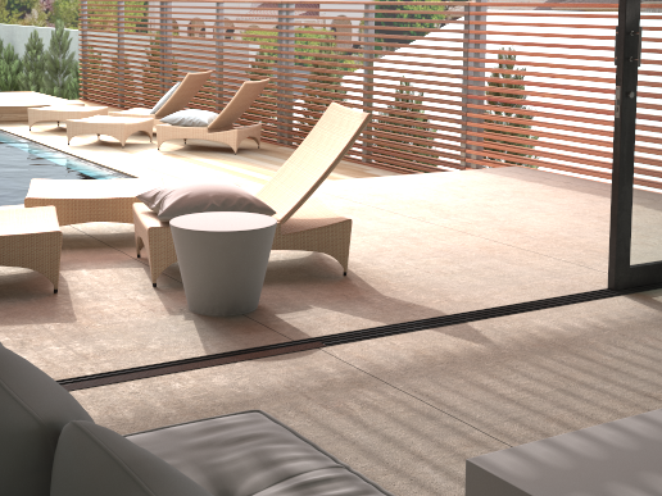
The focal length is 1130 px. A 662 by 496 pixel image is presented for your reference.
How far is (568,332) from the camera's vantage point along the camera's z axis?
4.75m

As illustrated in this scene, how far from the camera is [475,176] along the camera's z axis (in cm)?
929

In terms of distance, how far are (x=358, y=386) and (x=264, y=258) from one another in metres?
1.15

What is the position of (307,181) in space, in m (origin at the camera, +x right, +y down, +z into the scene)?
(-0.12, -0.34, 5.82)

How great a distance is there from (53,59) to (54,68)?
0.22m

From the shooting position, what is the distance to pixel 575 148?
9.30m

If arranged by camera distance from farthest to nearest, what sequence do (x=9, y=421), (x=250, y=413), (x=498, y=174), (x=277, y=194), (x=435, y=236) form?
(x=498, y=174) > (x=435, y=236) > (x=277, y=194) > (x=250, y=413) > (x=9, y=421)

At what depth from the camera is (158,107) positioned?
1434cm

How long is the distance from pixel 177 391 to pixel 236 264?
1030mm

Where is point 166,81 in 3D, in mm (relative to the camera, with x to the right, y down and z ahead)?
(-2400, -2435, 16557)

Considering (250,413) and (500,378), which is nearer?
(250,413)

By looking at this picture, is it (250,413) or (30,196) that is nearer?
(250,413)

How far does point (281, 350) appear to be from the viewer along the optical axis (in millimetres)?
4491

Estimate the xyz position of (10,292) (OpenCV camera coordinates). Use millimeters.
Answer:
(-1482, 199, 5439)

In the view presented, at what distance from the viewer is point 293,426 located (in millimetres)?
3710

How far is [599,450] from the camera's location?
9.33 ft

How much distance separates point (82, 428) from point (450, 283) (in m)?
4.48

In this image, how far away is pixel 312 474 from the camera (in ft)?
7.59

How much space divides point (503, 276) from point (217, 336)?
5.68 feet

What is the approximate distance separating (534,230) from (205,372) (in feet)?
10.9

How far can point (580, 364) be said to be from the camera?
14.2 ft

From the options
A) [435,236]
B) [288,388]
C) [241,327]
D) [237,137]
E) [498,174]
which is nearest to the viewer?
[288,388]

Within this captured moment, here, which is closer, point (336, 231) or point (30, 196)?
point (336, 231)
